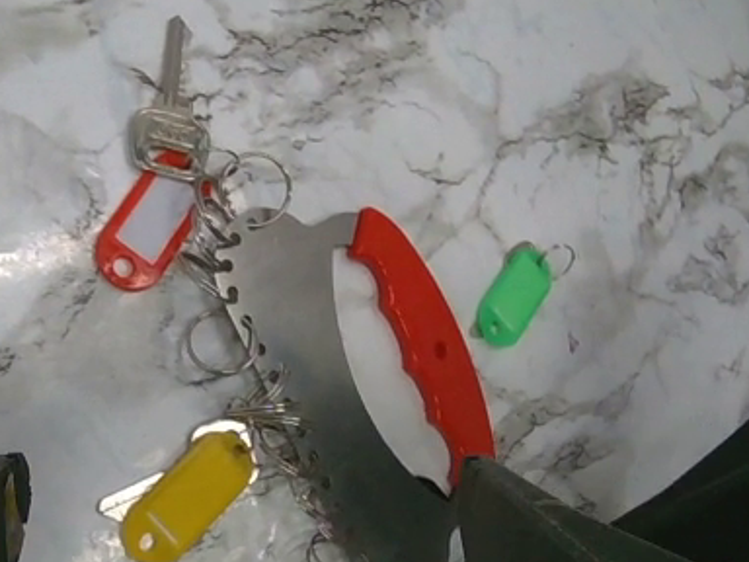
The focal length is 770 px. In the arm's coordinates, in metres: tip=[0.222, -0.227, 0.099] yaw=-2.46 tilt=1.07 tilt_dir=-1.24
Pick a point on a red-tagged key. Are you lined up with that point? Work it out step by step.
Red-tagged key: pixel (139, 242)
Going straight down, the gripper lands at: (94, 466)
Error right in the picture ≈ 0.011 m
Error up in the picture ≈ 0.068 m
Picture right, in the arm's axes = (cos(yaw), sin(yaw)) = (cos(-2.46), sin(-2.46)) = (-0.777, -0.630)
Picture up, in the arm's axes = (-sin(yaw), cos(yaw)) = (0.630, -0.777)
Move = error right × picture right + error up × picture up = 0.011 × (-0.777, -0.630) + 0.068 × (0.630, -0.777) = (0.034, -0.060) m
Goal = tip + move = (0.222, -0.227) + (0.034, -0.060) = (0.256, -0.287) m
Length of the move = √(0.034² + (-0.060)²) = 0.069 m
Lined up (within 0.02 m)? 0.069 ≥ 0.02, so no
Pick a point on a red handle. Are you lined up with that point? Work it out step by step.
Red handle: pixel (416, 311)
Going straight down, the gripper lands at: (94, 466)
Error right in the picture ≈ 0.117 m
Error up in the picture ≈ 0.056 m
Picture right, in the arm's axes = (cos(yaw), sin(yaw)) = (cos(-2.46), sin(-2.46)) = (-0.777, -0.630)
Picture up, in the arm's axes = (-sin(yaw), cos(yaw)) = (0.630, -0.777)
Move = error right × picture right + error up × picture up = 0.117 × (-0.777, -0.630) + 0.056 × (0.630, -0.777) = (-0.056, -0.117) m
Goal = tip + move = (0.222, -0.227) + (-0.056, -0.117) = (0.166, -0.344) m
Length of the move = √((-0.056)² + (-0.117)²) = 0.130 m
Lined up (within 0.02 m)? 0.130 ≥ 0.02, so no
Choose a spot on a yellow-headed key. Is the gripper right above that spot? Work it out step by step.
Yellow-headed key: pixel (164, 523)
Going straight down, the gripper lands at: (94, 466)
Error right in the picture ≈ 0.020 m
Error up in the picture ≈ -0.018 m
Picture right, in the arm's axes = (cos(yaw), sin(yaw)) = (cos(-2.46), sin(-2.46)) = (-0.777, -0.630)
Picture up, in the arm's axes = (-sin(yaw), cos(yaw)) = (0.630, -0.777)
Move = error right × picture right + error up × picture up = 0.020 × (-0.777, -0.630) + (-0.018) × (0.630, -0.777) = (-0.027, 0.001) m
Goal = tip + move = (0.222, -0.227) + (-0.027, 0.001) = (0.195, -0.226) m
Length of the move = √((-0.027)² + 0.001²) = 0.027 m
Lined up (within 0.02 m)? 0.027 ≥ 0.02, so no
